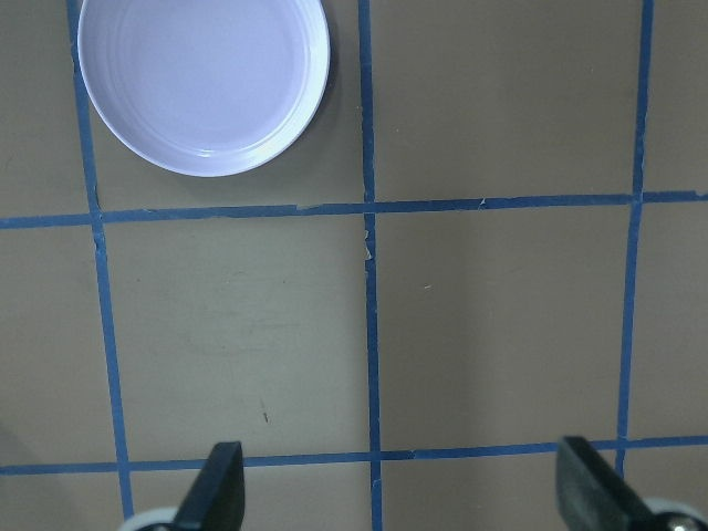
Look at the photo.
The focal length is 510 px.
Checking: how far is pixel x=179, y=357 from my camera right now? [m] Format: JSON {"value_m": 0.480}
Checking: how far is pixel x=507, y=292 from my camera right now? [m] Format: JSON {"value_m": 0.476}
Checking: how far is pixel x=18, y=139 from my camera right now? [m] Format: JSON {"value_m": 0.443}
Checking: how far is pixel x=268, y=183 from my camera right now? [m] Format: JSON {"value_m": 0.455}
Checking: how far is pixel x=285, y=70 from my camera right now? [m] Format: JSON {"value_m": 0.434}
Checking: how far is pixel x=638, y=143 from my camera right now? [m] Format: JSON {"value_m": 0.456}
